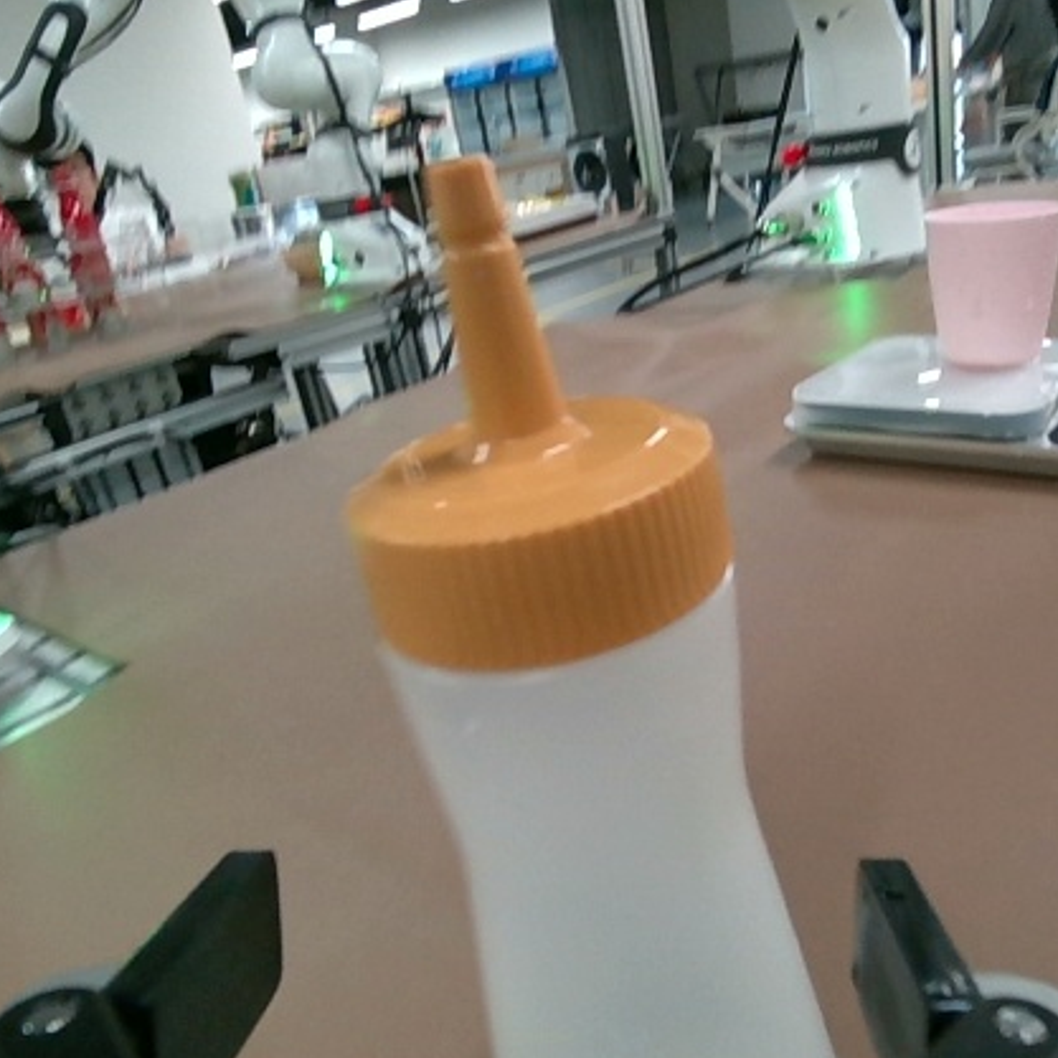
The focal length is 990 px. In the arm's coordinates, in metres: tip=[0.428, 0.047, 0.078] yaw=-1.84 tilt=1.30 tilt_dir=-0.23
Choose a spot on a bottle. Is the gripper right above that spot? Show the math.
Bottle: at (584, 772)
Going straight down, the gripper lands at: (576, 876)
Error right in the picture ~ 0.006 m
Error up in the picture ~ -0.003 m
Picture right, in the arm's axes = (cos(yaw), sin(yaw)) = (cos(-1.84), sin(-1.84)) = (-0.266, -0.964)
Picture up, in the arm's axes = (-sin(yaw), cos(yaw)) = (0.964, -0.266)
Move = error right * picture right + error up * picture up = 0.006 * (-0.266, -0.964) + (-0.003) * (0.964, -0.266) = (-0.004, -0.005) m
Goal = tip + move = (0.428, 0.047) + (-0.004, -0.005) = (0.424, 0.042) m
Length of the move = sqrt((-0.004)**2 + (-0.005)**2) = 0.006 m
Lined up (within 0.02 m)? 0.006 < 0.02, so yes
